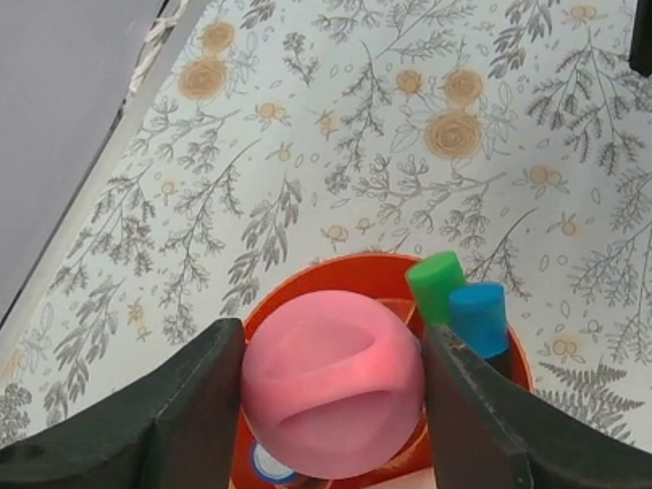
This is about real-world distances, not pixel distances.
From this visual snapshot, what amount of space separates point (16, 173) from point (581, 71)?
1.344 feet

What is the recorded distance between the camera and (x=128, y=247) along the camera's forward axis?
458 mm

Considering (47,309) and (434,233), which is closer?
(434,233)

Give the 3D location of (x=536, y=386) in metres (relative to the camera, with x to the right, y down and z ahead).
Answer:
(0.125, 0.084, 0.371)

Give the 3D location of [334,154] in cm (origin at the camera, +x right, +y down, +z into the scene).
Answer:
(0.7, -6.4, 45.6)

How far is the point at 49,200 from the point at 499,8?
1.225ft

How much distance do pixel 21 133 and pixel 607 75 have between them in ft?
1.364

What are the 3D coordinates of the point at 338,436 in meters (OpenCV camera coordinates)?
(0.003, 0.041, 0.133)

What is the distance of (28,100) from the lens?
45.3cm

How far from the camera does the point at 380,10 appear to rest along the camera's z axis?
19.62 inches

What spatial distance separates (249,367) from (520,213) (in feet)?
1.032

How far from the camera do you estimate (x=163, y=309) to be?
434mm

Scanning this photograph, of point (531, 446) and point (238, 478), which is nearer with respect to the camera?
point (531, 446)

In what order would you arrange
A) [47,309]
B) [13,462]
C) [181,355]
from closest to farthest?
1. [13,462]
2. [181,355]
3. [47,309]

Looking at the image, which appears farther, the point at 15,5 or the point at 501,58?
the point at 501,58

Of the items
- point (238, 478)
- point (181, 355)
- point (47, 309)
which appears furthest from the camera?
point (47, 309)

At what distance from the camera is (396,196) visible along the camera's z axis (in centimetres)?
43.5

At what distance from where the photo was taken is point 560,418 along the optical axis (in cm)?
8.9

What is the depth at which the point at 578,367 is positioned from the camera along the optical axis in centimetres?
37.1

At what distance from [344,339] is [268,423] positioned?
0.024 m

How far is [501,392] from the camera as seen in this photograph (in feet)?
0.322

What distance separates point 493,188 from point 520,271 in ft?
0.202

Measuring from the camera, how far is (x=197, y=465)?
10.1cm
